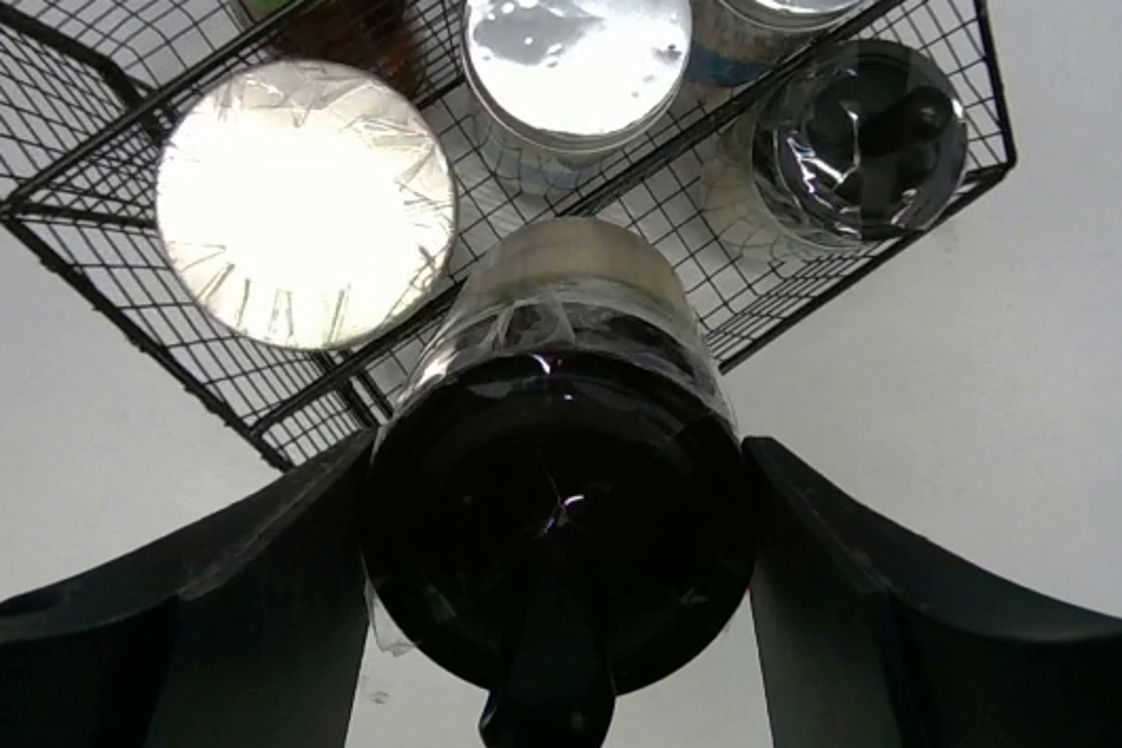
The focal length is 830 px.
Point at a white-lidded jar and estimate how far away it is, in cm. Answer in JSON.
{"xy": [305, 206], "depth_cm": 18.7}
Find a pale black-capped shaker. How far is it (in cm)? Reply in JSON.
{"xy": [558, 520], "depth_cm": 11.6}
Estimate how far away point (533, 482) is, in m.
0.116
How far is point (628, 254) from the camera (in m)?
0.179
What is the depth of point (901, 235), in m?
0.256
